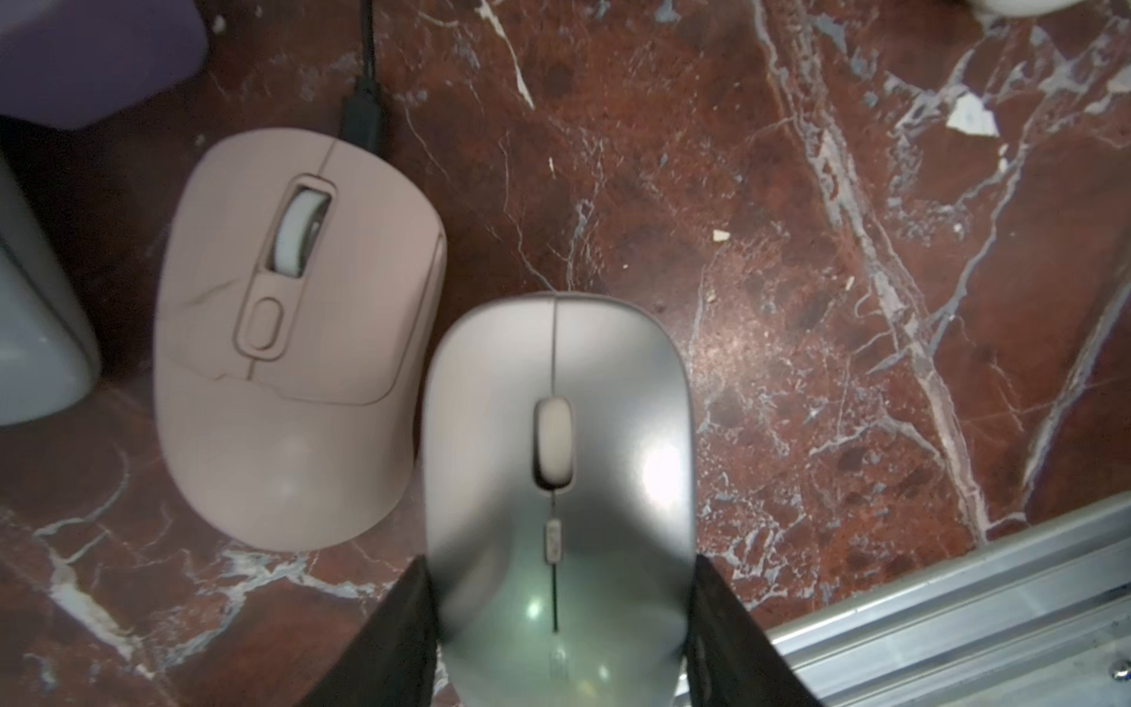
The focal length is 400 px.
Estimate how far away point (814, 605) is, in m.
0.158
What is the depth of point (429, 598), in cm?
8.8
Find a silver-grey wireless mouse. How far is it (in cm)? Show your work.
Pixel: (559, 440)
Edge pixels: (425, 502), (694, 499)
Apparent size = sqrt((694 - 425)^2 + (502 - 499)^2) = 269 px
True size ≈ 5.4 cm
Distance = focal length * true size / apparent size = 400 * 5.4 / 269 = 8.0 cm
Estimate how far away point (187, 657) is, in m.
0.145
